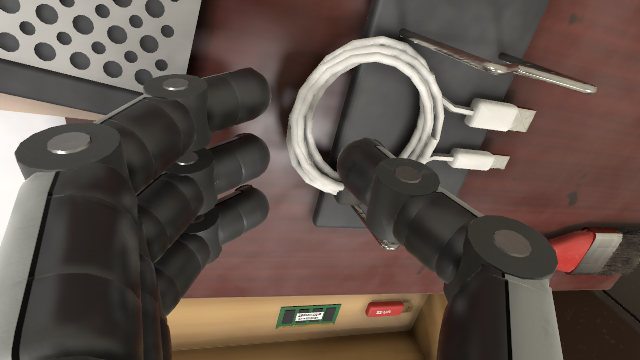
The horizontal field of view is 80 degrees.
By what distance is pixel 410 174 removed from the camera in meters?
0.113

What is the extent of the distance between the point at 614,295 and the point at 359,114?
18.97 inches

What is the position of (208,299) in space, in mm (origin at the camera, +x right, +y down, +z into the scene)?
(-105, 113, 358)

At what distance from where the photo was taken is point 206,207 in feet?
0.384

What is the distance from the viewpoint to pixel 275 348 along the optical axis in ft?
1.343

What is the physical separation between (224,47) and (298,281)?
0.136 meters

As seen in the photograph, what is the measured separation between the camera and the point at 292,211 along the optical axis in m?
0.194

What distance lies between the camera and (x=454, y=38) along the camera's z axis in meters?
0.160

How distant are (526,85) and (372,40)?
3.93 inches

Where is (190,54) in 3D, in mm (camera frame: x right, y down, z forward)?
(-49, -47, 143)

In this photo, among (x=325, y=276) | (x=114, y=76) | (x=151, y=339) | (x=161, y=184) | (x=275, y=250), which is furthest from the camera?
(x=325, y=276)

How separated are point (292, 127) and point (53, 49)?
0.274 feet

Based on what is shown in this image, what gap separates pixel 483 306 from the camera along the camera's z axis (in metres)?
0.077

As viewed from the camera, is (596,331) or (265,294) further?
(596,331)

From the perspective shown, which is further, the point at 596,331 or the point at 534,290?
the point at 596,331

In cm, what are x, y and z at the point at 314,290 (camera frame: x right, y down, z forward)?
(-0.3, 6.7, 22.9)

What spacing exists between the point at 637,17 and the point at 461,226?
0.593 ft

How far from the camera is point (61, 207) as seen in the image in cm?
5.7

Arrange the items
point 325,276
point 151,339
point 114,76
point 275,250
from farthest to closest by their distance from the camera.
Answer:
point 325,276
point 275,250
point 114,76
point 151,339

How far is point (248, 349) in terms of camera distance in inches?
15.77

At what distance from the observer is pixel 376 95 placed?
164 mm

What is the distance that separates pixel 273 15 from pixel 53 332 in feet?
0.427

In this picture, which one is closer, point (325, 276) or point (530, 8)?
point (530, 8)
